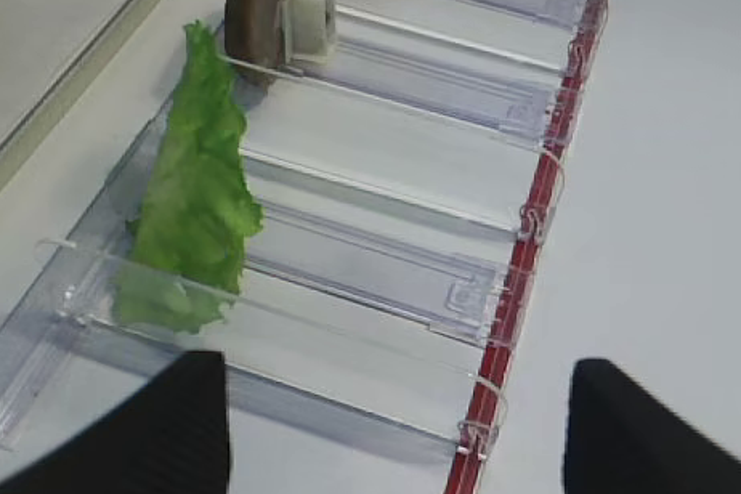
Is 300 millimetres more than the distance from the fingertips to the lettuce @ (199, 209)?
yes
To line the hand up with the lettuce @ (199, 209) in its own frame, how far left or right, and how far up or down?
71 millimetres left, then 24 millimetres down
